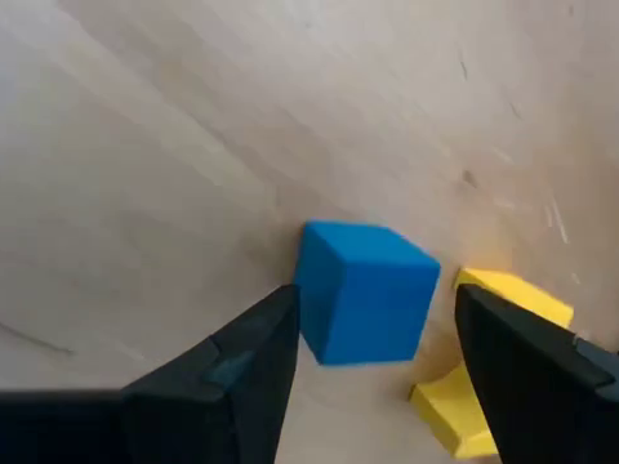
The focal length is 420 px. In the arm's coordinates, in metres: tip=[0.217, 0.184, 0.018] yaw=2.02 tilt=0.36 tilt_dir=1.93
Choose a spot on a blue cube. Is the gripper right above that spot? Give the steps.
Blue cube: at (366, 290)
Where the gripper would land: (385, 304)
Error right in the picture ≈ -0.005 m
Error up in the picture ≈ 0.005 m
Picture right, in the arm's axes = (cos(yaw), sin(yaw)) = (cos(2.02), sin(2.02)) = (-0.434, 0.901)
Picture up, in the arm's axes = (-sin(yaw), cos(yaw)) = (-0.901, -0.434)
Move = error right · picture right + error up · picture up = -0.005 · (-0.434, 0.901) + 0.005 · (-0.901, -0.434) = (-0.002, -0.007) m
Target = tip + move = (0.217, 0.184) + (-0.002, -0.007) = (0.215, 0.177) m
Distance to move = √((-0.002)² + (-0.007)²) = 0.007 m
Lined up (within 0.02 m)? 0.007 < 0.02, so yes
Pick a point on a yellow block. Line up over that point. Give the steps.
Yellow block: at (457, 407)
Where the gripper would land: (385, 304)
Error right in the picture ≈ 0.039 m
Error up in the picture ≈ -0.062 m
Picture right, in the arm's axes = (cos(yaw), sin(yaw)) = (cos(2.02), sin(2.02)) = (-0.434, 0.901)
Picture up, in the arm's axes = (-sin(yaw), cos(yaw)) = (-0.901, -0.434)
Move = error right · picture right + error up · picture up = 0.039 · (-0.434, 0.901) + (-0.062) · (-0.901, -0.434) = (0.039, 0.062) m
Target = tip + move = (0.217, 0.184) + (0.039, 0.062) = (0.256, 0.246) m
Distance to move = √(0.039² + 0.062²) = 0.073 m
Lined up before the move (within 0.02 m)? 0.073 ≥ 0.02, so no
